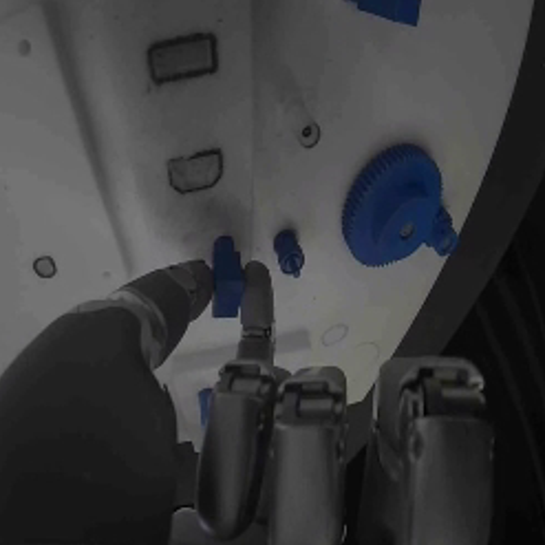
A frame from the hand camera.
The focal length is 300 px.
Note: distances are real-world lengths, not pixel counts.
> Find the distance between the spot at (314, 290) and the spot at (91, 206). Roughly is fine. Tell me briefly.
Estimated: 140 mm.
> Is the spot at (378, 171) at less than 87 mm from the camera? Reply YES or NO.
NO.
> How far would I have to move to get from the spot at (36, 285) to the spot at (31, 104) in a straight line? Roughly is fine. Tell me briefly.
It's about 80 mm.
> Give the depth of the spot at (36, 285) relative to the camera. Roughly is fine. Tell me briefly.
Somewhere near 121 mm.
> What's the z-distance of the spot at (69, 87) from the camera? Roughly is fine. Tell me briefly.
The camera is 84 mm from the spot at (69, 87).
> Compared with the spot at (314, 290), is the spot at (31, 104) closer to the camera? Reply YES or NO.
YES.
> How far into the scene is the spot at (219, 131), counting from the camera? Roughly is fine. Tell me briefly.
Looks like 114 mm.
